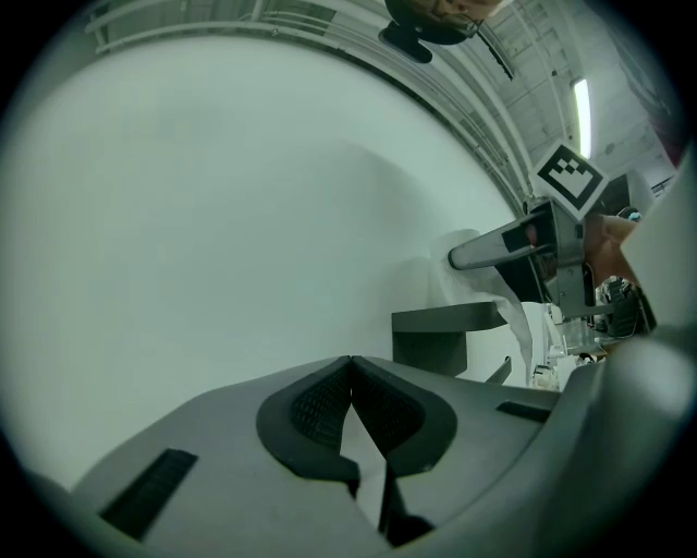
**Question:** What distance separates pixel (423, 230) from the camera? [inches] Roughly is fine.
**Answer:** 10 inches

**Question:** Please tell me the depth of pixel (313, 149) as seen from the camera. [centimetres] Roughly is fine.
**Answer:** 18 centimetres

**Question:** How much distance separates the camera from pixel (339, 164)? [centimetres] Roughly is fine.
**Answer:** 20 centimetres

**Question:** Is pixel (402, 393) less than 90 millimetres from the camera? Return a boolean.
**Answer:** true

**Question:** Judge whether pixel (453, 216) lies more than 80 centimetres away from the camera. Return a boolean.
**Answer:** false

